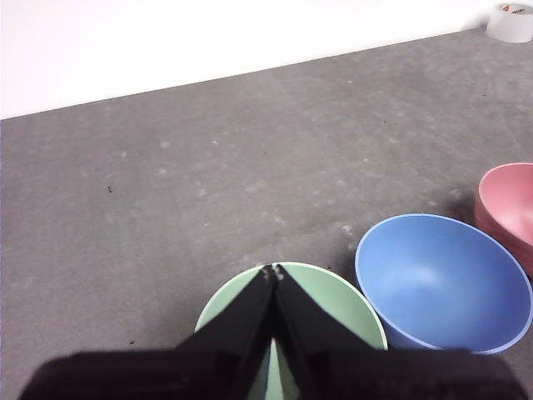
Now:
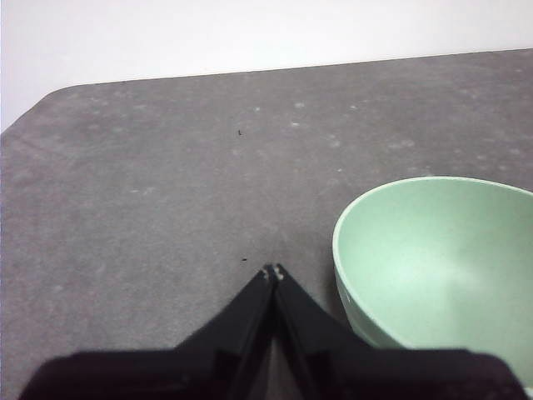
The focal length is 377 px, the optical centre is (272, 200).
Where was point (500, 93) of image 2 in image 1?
[334, 113]
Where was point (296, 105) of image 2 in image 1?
[161, 145]
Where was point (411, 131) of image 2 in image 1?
[264, 168]
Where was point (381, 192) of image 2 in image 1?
[227, 289]
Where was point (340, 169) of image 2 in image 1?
[206, 223]
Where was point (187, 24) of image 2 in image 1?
[31, 61]
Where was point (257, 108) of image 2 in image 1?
[124, 153]
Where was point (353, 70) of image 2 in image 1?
[213, 90]
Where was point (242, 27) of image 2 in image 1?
[93, 58]
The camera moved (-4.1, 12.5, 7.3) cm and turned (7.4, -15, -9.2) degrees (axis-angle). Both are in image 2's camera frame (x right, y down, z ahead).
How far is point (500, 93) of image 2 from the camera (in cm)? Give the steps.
Match in image 1: (334, 113)
Lens distortion: small
Corrected for the turn = (334, 113) rotated by (-7.4, 15, 9.2) degrees = (450, 178)
Parallax in y = 178 - 93 = 85 px
Pixels from centre = 178 - 200 = -22 px
Depth = (focal length · move down - pixels from centre · move ahead) / parallax = (377 · 12.5 - (-22) · 7.3) / 85 = (4712.5 - (-160.6)) / 85 = 4873.1 / 85 = 57.3 cm
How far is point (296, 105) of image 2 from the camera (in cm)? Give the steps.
Match in image 1: (161, 145)
Lens distortion: small
Corrected for the turn = (161, 145) rotated by (-7.4, 15, 9.2) degrees = (269, 187)
Parallax in y = 187 - 105 = 82 px
Pixels from centre = 187 - 200 = -13 px
Depth = (focal length · move down - pixels from centre · move ahead) / parallax = (377 · 12.5 - (-13) · 7.3) / 82 = (4712.5 - (-94.9)) / 82 = 4807.4 / 82 = 58.6 cm
